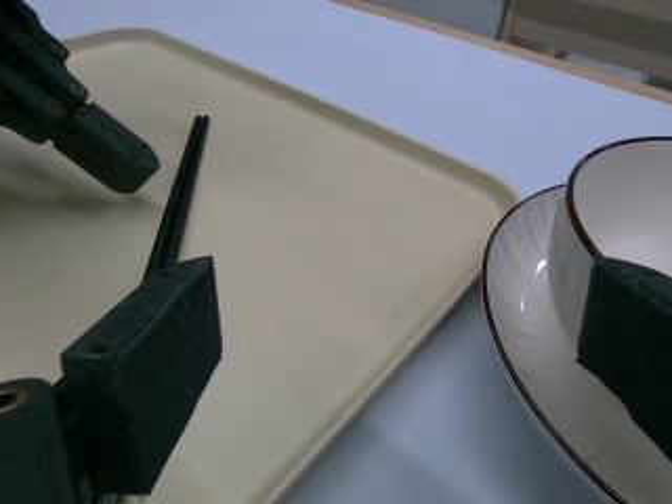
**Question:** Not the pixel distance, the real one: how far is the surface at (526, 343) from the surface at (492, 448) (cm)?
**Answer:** Estimated: 3.7 cm.

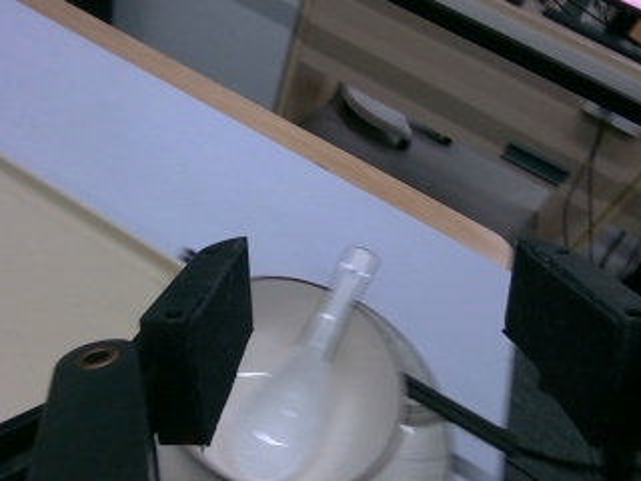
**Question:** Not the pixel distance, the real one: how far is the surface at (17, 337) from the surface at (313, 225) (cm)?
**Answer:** Estimated: 23.3 cm.

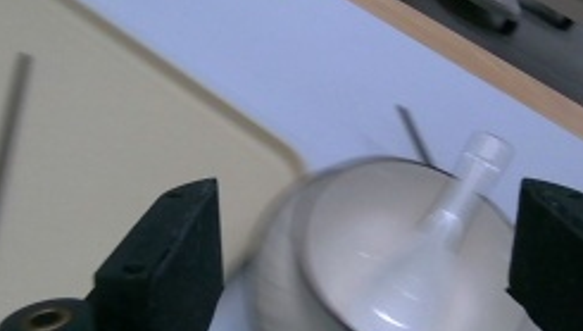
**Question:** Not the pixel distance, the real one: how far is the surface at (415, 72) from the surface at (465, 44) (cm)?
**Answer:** Estimated: 13.3 cm.

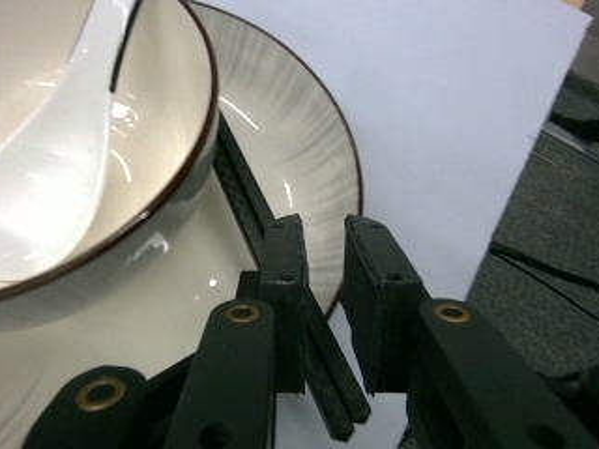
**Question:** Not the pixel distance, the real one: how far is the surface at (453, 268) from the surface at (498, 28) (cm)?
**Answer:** Estimated: 16.2 cm.

